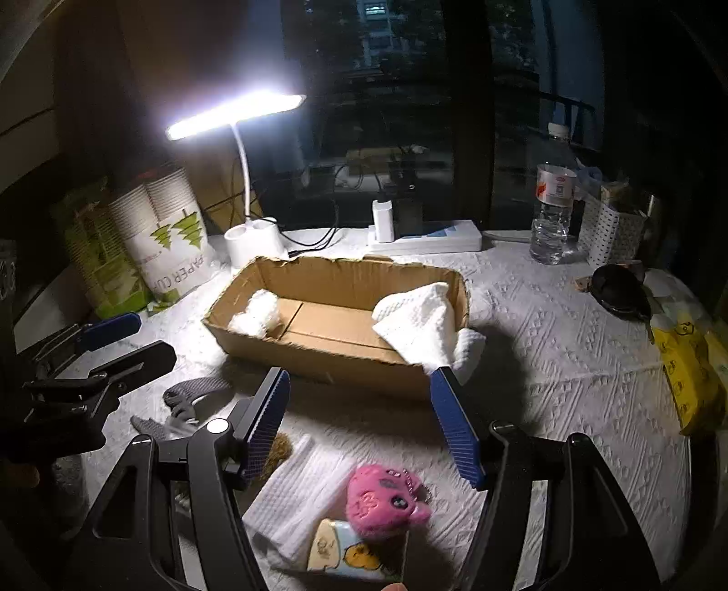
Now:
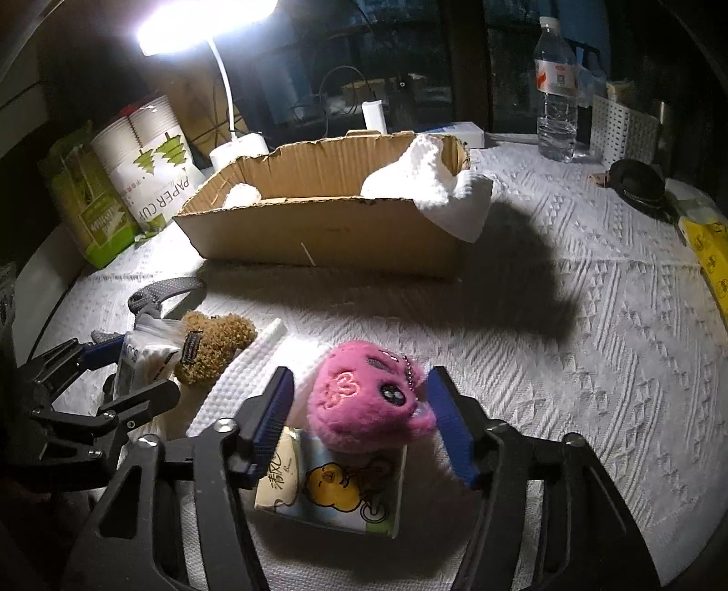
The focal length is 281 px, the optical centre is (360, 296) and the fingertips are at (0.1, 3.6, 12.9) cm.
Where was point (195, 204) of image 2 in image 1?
[220, 305]
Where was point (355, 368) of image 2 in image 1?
[374, 489]
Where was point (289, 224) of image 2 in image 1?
[316, 360]
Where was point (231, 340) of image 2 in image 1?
[274, 453]
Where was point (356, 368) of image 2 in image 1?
[374, 489]
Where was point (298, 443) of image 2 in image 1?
[338, 530]
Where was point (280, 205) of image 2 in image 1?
[312, 351]
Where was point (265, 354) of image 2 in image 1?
[301, 462]
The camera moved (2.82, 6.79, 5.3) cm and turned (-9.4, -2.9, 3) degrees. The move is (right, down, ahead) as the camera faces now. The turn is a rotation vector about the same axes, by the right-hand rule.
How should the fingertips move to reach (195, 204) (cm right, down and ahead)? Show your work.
In image 1: (220, 305)
Lens distortion: too large to triangulate
Depth by eye ≈ 24.9 cm
Right of the camera ≈ -17.4 cm
Down from the camera ≈ -9.8 cm
Offset = (right, down, depth) - fingertips = (-17.4, -9.8, 24.9) - (0.1, 3.6, 12.9) = (-17.5, -13.4, 12.0) cm
Between the fingers? no
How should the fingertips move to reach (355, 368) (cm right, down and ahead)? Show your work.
In image 1: (374, 489)
Lens distortion: too large to triangulate
Depth by eye ≈ 11.3 cm
Right of the camera = (x - centre x) * depth / focal length = (355 - 360) * 11.3 / 281 = -0.2 cm
Down from the camera = (y - centre y) * depth / focal length = (368 - 296) * 11.3 / 281 = 2.9 cm
Offset = (right, down, depth) - fingertips = (-0.2, 2.9, 11.3) - (0.1, 3.6, 12.9) = (-0.3, -0.7, -1.6) cm
Between the fingers? maybe
